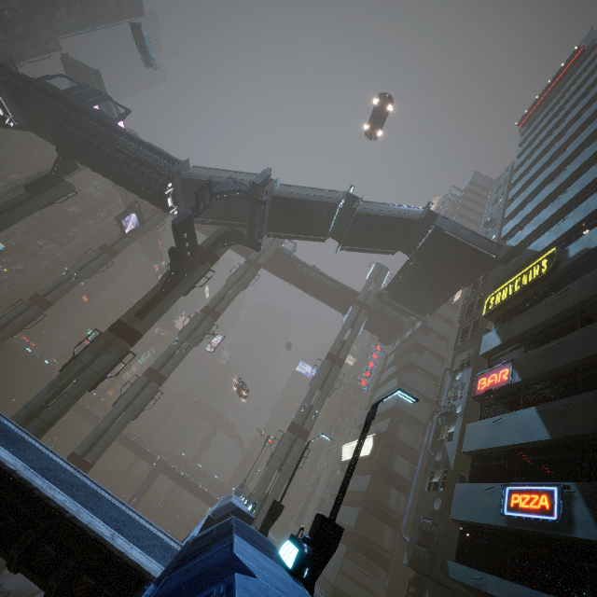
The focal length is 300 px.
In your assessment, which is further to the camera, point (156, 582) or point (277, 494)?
point (277, 494)

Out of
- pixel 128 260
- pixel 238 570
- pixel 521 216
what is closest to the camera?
pixel 238 570

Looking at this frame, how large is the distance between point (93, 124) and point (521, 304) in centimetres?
3348

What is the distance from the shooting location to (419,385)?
34344 millimetres

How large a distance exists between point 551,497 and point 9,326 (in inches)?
1688

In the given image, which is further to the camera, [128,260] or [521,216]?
[128,260]

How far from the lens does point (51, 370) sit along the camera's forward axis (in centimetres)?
5712

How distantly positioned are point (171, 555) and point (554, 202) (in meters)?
27.2

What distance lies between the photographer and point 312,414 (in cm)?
3134

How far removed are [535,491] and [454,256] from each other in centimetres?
2033

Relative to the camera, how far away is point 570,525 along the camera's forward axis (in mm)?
8594

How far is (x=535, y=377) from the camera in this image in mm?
12992

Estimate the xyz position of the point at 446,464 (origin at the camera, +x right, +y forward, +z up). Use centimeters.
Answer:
(889, 1795, -996)

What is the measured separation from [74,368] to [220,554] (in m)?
21.1

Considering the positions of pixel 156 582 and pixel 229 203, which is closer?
pixel 156 582

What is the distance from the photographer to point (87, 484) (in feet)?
36.4

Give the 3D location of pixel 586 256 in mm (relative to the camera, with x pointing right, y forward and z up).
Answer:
(13670, 14180, 2016)

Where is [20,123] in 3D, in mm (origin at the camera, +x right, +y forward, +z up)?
(-27081, 29031, 17010)

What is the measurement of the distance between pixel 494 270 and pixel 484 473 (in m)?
19.6

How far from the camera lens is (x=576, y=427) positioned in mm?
10000

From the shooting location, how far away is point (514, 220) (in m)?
23.9

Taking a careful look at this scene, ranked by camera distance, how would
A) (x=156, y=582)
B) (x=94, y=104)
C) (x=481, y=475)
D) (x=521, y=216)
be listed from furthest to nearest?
1. (x=94, y=104)
2. (x=521, y=216)
3. (x=481, y=475)
4. (x=156, y=582)

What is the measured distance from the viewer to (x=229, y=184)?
22.7 metres
